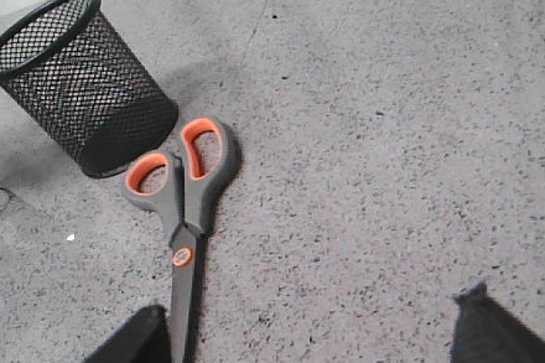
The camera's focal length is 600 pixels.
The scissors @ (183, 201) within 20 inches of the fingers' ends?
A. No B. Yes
B. Yes
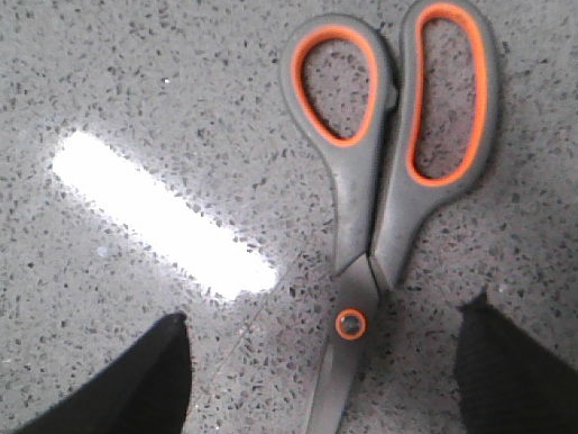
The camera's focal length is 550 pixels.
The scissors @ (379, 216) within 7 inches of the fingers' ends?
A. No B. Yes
B. Yes
